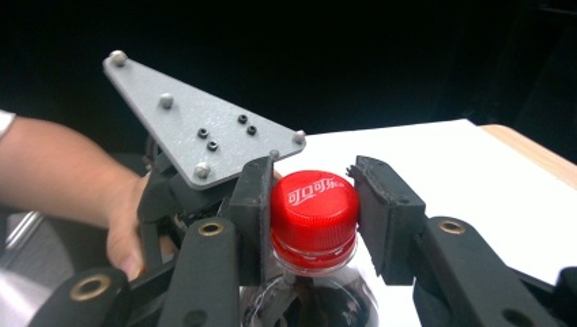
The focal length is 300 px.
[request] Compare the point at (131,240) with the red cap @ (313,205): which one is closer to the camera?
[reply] the red cap @ (313,205)
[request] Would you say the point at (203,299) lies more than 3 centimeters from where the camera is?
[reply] yes
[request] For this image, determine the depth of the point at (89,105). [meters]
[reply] approximately 0.920 meters
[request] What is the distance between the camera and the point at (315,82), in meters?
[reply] approximately 1.110 meters
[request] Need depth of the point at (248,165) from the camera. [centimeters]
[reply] approximately 10.5 centimeters
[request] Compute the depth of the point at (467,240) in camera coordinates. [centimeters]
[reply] approximately 6.3 centimeters
